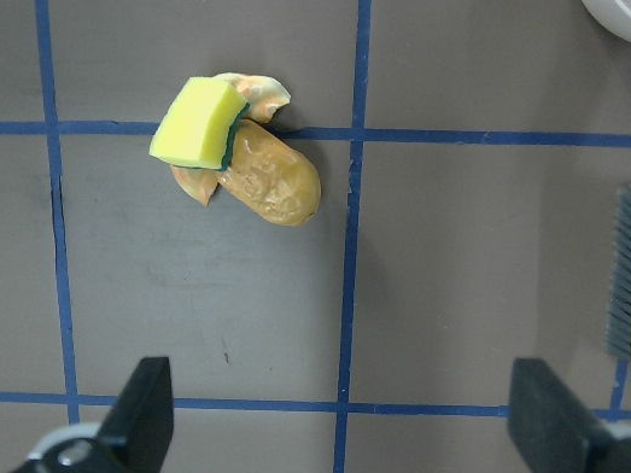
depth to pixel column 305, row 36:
42.7 centimeters.
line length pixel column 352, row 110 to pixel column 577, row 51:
17.6 centimeters.
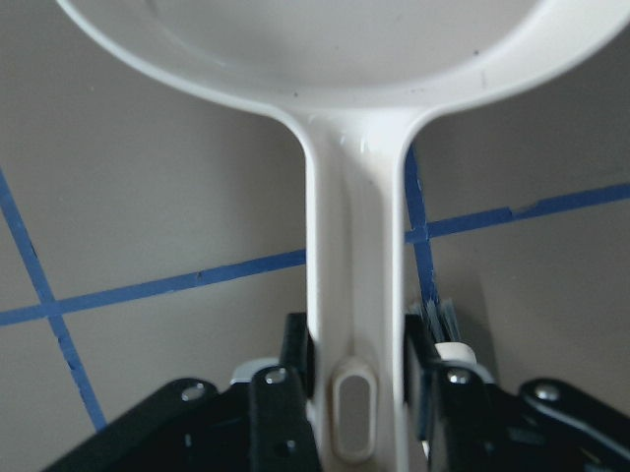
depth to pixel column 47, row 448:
30.8 centimeters.
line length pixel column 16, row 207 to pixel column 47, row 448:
16.6 centimeters.
